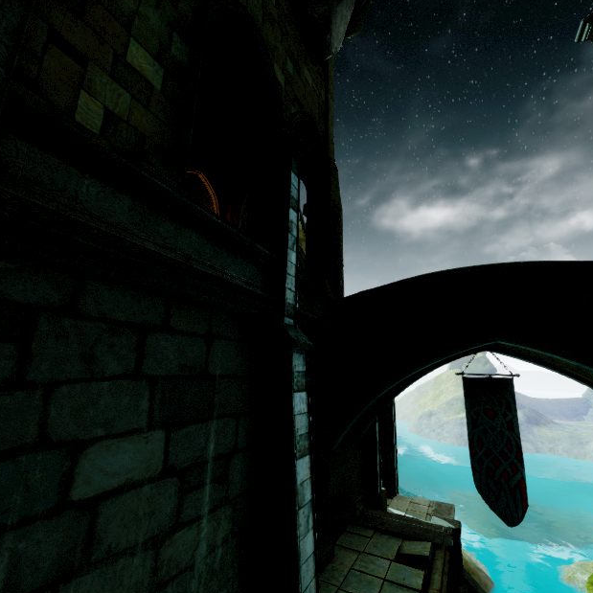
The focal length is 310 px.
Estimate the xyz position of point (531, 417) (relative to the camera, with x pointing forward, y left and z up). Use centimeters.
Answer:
(5260, -4069, -2088)

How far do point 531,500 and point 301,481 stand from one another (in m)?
47.9

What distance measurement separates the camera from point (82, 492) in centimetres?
307

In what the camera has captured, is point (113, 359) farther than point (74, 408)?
Yes

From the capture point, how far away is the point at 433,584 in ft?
22.6

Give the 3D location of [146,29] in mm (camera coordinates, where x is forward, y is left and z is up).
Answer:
(4283, 2083, 3711)

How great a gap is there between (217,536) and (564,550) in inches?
1142

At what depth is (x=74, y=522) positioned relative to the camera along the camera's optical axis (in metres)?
2.98

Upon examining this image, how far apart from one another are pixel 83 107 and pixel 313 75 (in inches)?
343

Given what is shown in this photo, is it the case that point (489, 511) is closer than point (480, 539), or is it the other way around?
point (480, 539)

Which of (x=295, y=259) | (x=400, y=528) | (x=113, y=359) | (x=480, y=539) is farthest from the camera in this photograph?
(x=480, y=539)

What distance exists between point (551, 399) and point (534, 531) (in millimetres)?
51472

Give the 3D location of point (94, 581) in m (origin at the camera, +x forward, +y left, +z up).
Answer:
(3.09, 2.02, -2.86)

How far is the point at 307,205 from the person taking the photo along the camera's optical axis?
391 inches

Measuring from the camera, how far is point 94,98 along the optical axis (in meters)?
3.57

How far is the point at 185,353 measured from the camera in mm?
4330

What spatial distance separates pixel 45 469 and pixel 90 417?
523mm

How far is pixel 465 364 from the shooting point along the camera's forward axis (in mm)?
77294

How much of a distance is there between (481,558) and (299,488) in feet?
71.7

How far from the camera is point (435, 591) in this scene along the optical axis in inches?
263

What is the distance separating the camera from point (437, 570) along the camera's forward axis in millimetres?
7398

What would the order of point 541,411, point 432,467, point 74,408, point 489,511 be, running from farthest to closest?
point 541,411, point 432,467, point 489,511, point 74,408

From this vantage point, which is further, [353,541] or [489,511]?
[489,511]
